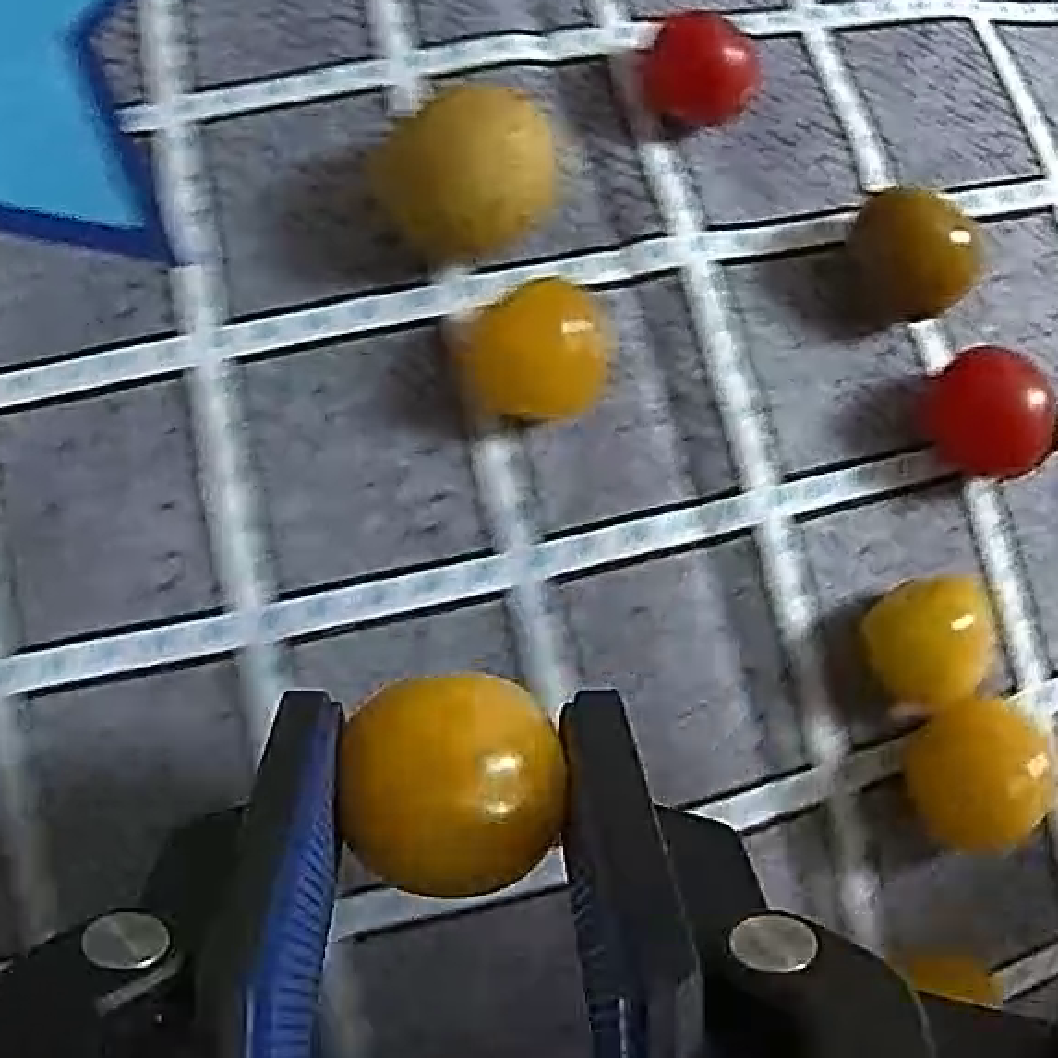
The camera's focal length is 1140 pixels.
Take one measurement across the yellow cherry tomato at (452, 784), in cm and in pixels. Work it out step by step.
True size ≈ 2.3 cm
Opposite edges: (452, 674), (452, 898)
Size in the image = 898 - 674 = 224 px
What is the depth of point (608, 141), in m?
0.185
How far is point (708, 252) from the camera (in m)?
0.180
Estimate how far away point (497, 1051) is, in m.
0.143
